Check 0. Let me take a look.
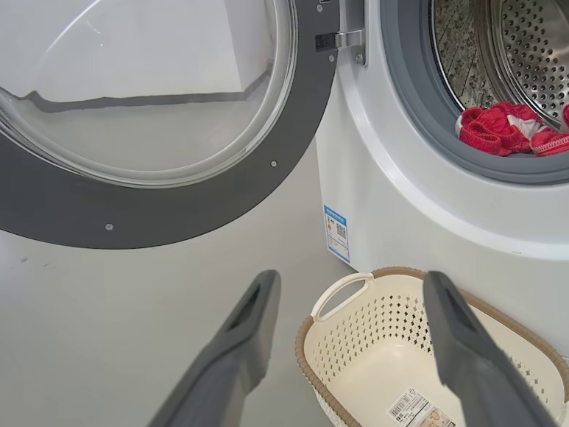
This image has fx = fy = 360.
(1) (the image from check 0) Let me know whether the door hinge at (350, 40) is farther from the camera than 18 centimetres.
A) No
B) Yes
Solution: B
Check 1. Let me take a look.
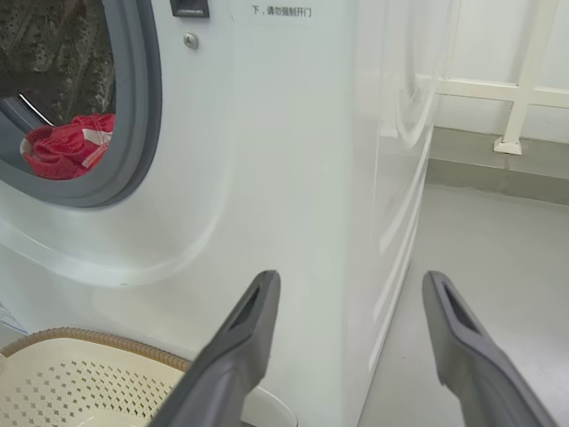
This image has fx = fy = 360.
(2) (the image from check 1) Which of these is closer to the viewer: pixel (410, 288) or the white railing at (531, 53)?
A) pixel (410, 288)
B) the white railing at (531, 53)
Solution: A
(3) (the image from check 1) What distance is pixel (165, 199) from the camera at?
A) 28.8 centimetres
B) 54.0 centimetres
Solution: A
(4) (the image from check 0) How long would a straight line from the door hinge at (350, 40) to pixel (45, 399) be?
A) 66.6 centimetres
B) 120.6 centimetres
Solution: A
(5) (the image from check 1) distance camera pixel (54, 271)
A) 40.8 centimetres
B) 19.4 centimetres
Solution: A
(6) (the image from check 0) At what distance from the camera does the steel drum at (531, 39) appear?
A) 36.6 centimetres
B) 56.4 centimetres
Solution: B
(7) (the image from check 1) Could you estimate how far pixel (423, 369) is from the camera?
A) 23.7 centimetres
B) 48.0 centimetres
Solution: B
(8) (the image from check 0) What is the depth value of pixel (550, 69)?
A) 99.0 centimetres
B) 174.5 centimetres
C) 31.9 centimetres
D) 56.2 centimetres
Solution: D
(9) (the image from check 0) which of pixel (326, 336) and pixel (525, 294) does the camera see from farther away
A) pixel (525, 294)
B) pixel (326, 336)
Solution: B
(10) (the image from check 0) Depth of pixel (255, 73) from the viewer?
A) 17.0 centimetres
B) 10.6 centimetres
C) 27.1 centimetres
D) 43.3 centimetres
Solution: D
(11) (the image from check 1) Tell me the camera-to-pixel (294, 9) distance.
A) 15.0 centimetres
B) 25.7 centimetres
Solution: A
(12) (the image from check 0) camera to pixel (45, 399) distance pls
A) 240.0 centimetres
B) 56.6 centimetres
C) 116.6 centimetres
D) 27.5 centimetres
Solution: B
